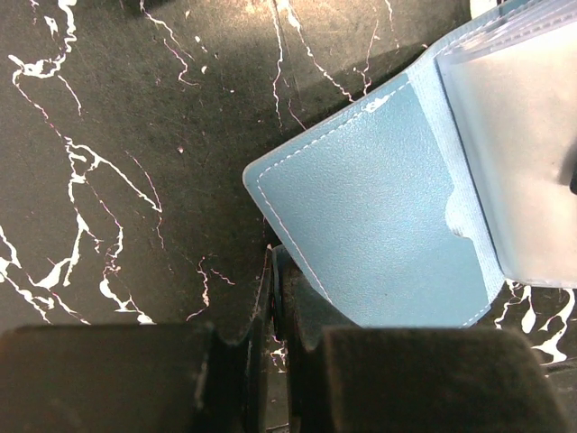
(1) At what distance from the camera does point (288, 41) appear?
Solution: around 4.5in
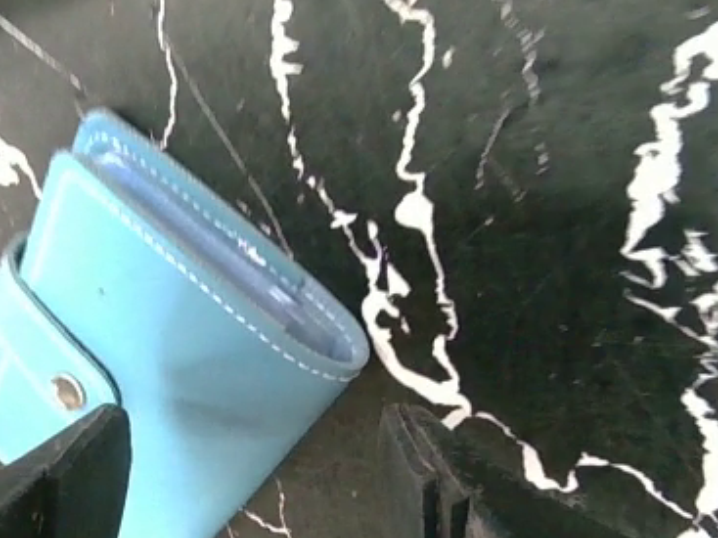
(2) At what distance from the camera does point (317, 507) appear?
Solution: around 7.3in
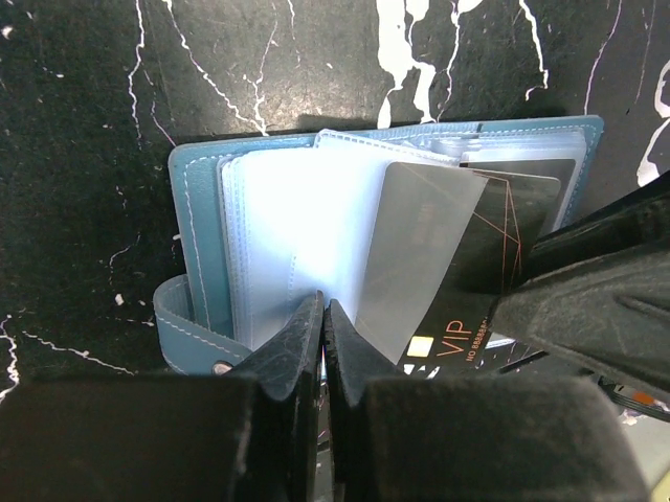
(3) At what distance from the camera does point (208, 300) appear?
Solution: around 5.1in
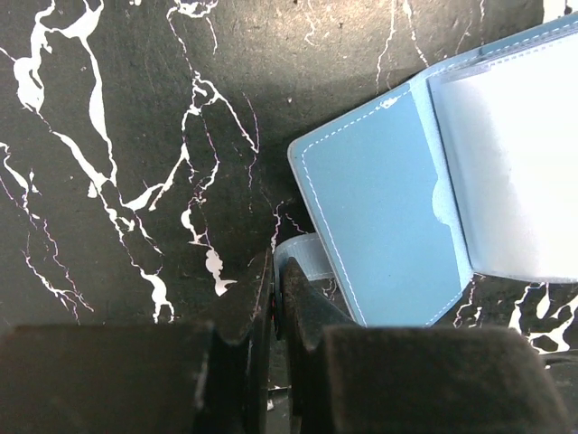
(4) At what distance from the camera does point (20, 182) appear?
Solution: around 6.4in
